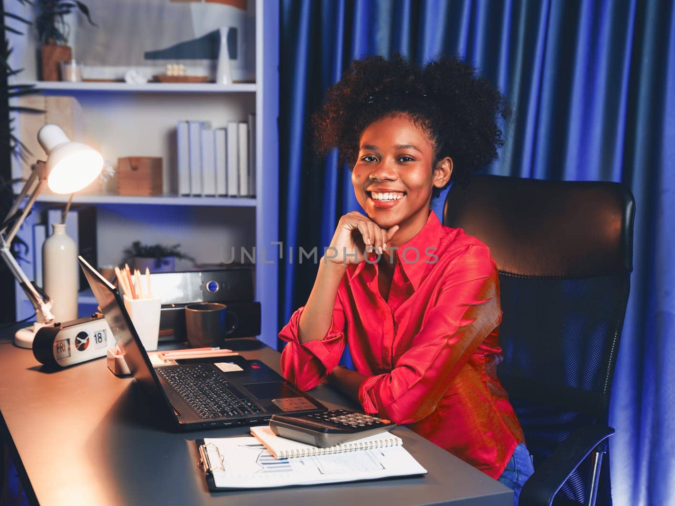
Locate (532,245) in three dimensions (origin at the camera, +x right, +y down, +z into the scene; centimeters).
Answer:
(43, -2, 143)

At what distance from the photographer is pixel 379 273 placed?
56.5 inches

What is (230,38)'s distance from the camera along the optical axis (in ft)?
7.85

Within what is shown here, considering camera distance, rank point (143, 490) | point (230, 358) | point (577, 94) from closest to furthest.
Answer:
1. point (143, 490)
2. point (230, 358)
3. point (577, 94)

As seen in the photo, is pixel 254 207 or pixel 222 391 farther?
pixel 254 207

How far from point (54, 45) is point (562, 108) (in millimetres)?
1755

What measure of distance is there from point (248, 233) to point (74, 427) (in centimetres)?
162

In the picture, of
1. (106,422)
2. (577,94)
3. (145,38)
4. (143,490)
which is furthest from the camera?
(145,38)

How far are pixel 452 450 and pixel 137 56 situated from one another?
1907 millimetres

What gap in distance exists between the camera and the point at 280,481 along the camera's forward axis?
0.79 m

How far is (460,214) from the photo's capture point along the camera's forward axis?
154 cm

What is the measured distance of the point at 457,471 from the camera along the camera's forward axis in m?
0.85

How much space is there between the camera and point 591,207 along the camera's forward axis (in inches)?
53.4

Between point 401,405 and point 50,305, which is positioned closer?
point 401,405

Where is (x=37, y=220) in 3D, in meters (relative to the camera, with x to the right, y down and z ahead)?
(-1.08, -0.12, 2.32)

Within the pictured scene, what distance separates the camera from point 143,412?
3.44 feet

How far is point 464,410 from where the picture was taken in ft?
4.02

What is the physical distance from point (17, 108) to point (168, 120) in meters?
0.54

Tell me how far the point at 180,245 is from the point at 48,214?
0.49 meters

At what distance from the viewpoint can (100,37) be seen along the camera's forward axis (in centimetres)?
242

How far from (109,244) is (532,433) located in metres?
1.80

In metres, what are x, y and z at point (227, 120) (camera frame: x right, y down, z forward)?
(-0.42, -0.51, 2.49)
